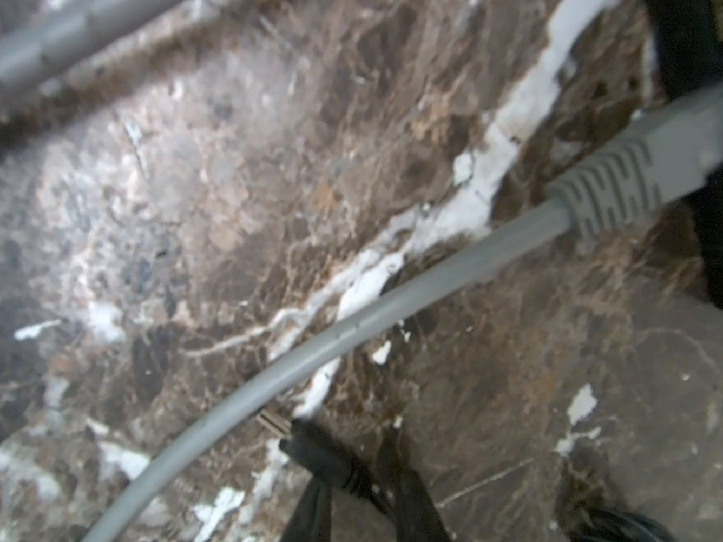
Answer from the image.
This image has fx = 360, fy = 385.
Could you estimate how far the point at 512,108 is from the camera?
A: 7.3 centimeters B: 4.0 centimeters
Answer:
A
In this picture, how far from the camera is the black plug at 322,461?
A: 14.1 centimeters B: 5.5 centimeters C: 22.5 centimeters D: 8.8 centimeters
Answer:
D
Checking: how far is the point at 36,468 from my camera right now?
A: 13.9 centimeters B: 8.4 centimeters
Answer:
B
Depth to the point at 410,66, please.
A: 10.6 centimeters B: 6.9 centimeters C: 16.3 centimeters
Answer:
B
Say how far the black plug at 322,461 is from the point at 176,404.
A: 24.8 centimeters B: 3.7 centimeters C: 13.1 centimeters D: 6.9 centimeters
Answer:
B
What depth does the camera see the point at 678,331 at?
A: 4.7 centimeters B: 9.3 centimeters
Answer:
B
